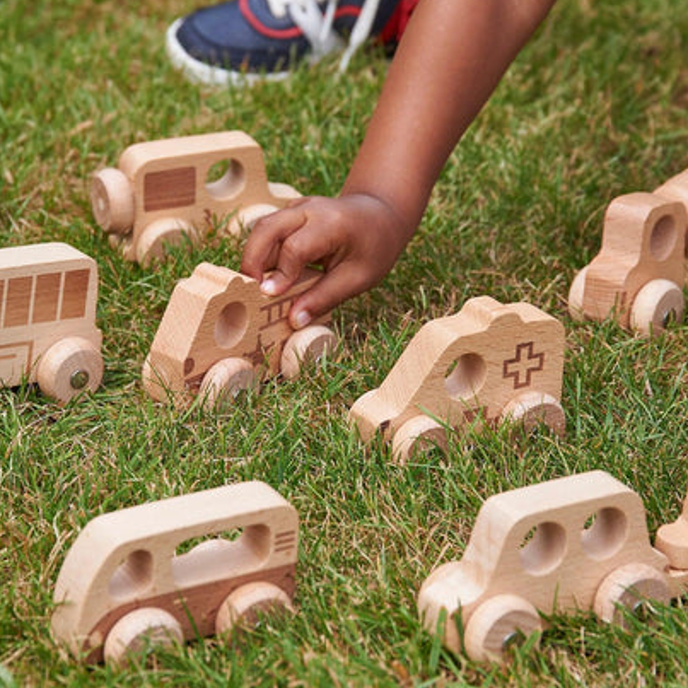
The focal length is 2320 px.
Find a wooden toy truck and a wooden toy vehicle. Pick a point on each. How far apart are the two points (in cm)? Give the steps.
Wooden toy truck: pixel (171, 583), depth ≈ 98.8 cm
Wooden toy vehicle: pixel (545, 564), depth ≈ 101.3 cm
Gap in the image plane ≈ 16.2 cm
Depth gap = 101.3 - 98.8 = 2.5 cm
Straight-line distance = √(gap in the image plane² + depth gap²) = √(16.2² + 2.5²) = 16.4 cm
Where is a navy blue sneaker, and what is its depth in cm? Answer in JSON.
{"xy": [301, 2], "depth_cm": 150.2}
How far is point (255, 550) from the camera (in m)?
1.01
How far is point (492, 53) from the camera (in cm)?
121.8
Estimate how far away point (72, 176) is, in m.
1.36
